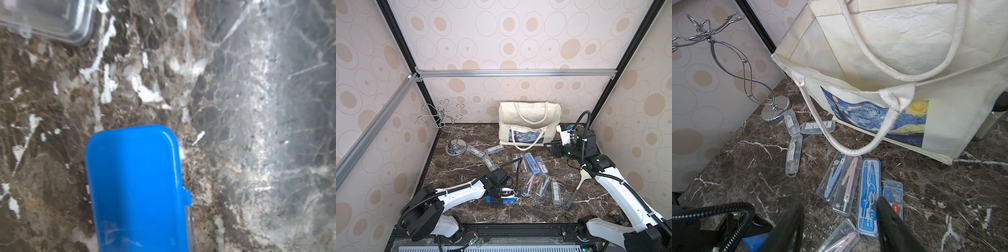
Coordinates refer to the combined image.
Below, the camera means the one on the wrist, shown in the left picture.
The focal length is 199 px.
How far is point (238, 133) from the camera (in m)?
0.106
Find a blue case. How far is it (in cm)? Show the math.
Location: (139, 220)
Endpoints: (97, 238), (189, 223)
Span in pixels = sqrt((189 - 97)^2 + (238 - 223)^2) = 93 px
True span: about 4.9 cm
Distance from the camera = focal length * true span / span in pixels = 199 * 4.9 / 93 = 10.5 cm
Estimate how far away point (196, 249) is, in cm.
11.9
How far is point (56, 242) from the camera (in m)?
0.135
